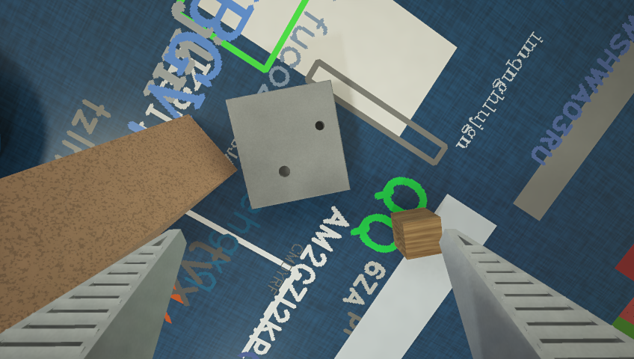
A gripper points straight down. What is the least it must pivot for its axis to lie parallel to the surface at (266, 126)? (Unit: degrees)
Around 90°
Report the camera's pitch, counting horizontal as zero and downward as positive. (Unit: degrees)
Around 80°
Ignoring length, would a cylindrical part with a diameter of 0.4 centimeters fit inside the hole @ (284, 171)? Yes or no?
Yes
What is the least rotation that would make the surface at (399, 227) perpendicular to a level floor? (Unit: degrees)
Around 0°
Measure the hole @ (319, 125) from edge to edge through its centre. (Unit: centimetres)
Around 0.5 centimeters
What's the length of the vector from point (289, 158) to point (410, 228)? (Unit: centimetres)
Around 8.3 centimeters
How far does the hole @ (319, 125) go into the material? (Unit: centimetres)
Around 1.1 centimeters
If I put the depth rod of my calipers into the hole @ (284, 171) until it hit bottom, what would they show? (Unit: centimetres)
Around 0.5 centimeters
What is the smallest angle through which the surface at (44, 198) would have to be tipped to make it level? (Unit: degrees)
Around 61°
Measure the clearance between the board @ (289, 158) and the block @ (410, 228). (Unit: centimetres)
Around 3.6 centimeters
